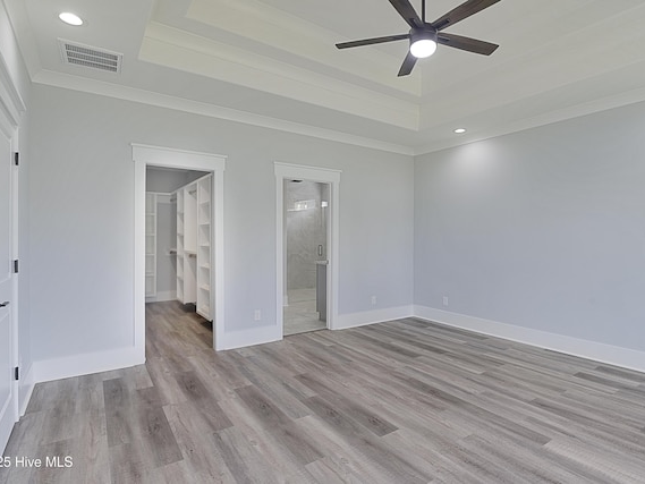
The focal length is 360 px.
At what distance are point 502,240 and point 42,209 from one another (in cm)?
530

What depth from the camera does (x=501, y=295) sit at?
192 inches

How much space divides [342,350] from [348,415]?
157cm

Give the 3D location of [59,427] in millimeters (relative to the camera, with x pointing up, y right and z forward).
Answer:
(-1324, -1869, 2623)

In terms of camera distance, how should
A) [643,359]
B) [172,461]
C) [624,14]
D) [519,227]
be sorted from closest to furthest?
[172,461] < [624,14] < [643,359] < [519,227]

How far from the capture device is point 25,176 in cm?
316

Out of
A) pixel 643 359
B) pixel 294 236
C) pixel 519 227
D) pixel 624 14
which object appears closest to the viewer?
pixel 624 14

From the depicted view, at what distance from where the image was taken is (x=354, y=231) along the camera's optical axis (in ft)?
18.1

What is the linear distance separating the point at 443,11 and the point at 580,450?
143 inches

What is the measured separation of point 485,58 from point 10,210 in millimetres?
4586

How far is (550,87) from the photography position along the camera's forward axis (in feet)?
12.0

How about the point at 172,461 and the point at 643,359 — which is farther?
the point at 643,359

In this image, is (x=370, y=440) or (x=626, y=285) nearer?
(x=370, y=440)

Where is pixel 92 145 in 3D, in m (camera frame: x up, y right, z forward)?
(0.96, -2.28, 3.65)

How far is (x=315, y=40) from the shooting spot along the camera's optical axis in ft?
12.3

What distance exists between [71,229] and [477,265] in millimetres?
4984

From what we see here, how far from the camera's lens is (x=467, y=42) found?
2579 mm

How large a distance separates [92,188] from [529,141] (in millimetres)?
5079

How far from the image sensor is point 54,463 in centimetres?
222

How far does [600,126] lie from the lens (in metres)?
3.92

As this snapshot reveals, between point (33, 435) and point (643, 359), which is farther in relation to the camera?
point (643, 359)

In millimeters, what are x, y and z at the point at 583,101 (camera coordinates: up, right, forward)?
(1570, 2916, 3952)

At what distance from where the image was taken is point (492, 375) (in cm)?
355
